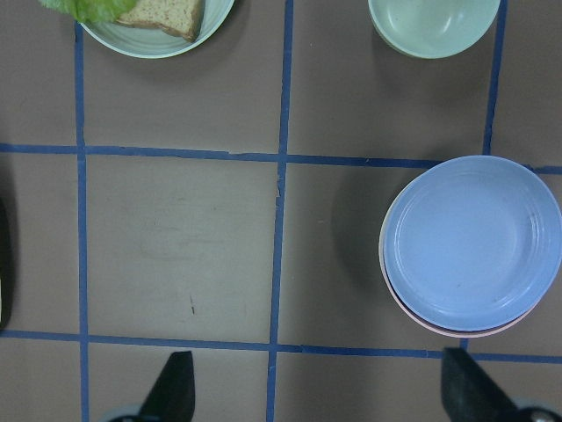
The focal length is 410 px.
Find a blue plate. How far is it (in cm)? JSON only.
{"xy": [472, 235], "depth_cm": 49.2}
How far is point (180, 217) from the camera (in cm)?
50.0
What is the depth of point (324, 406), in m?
0.53
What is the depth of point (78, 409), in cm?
53.6
